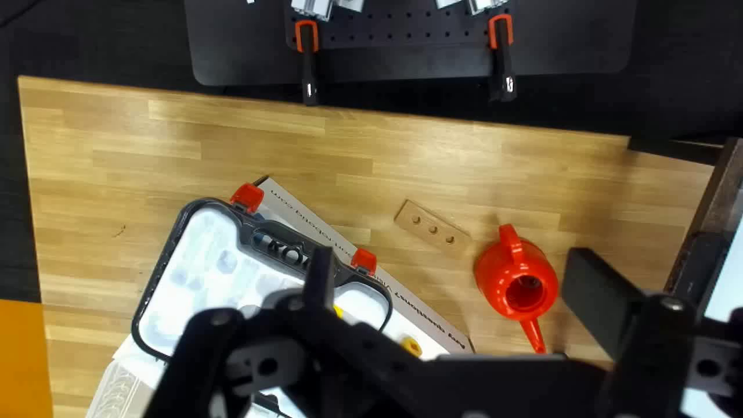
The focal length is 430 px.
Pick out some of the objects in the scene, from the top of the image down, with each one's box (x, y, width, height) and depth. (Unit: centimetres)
- black metal plate: [284, 0, 234, 49], 57.2 cm
- black metal plate: [185, 0, 451, 86], 59.3 cm
- white cardboard box: [256, 176, 218, 183], 58.7 cm
- clear plastic organizer case: [132, 199, 260, 163], 51.1 cm
- wooden block with holes: [395, 200, 77, 58], 64.8 cm

